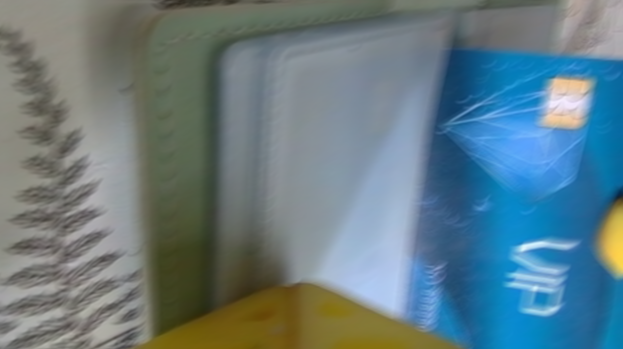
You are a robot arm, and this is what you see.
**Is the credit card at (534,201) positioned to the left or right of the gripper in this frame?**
right

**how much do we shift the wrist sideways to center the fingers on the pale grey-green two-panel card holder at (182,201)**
left 0.7in

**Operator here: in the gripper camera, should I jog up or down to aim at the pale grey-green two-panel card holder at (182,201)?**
up

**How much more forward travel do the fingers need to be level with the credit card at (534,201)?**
around 1.1in

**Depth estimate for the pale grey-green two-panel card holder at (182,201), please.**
around 3.0in

